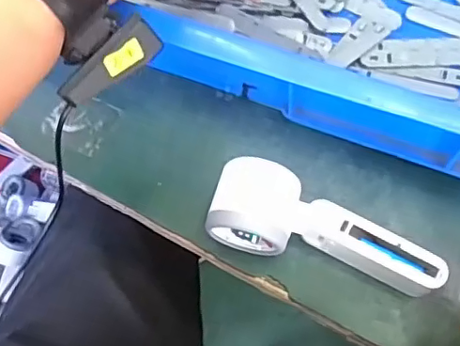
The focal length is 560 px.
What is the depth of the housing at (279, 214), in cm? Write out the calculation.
Opposite edges: (212, 199), (448, 266)
Actual span ≈ 17.8 cm
Apparent span = sqrt((448 - 212)^2 + (266 - 199)^2) = 245 px
Depth = focal length * actual span / apparent span = 560 * 17.8 / 245 = 40.7 cm
